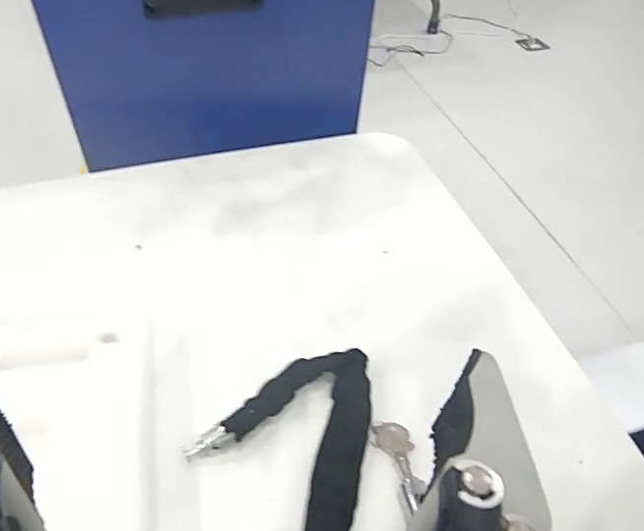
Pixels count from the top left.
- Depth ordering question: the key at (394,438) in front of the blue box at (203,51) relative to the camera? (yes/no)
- Yes.
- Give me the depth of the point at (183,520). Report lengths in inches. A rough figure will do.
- 12in.
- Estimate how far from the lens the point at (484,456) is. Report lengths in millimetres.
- 94mm.
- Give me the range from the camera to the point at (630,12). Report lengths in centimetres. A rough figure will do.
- 287cm.
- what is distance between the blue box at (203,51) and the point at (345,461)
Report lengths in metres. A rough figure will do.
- 0.51m.
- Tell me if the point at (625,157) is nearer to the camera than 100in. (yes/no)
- Yes.
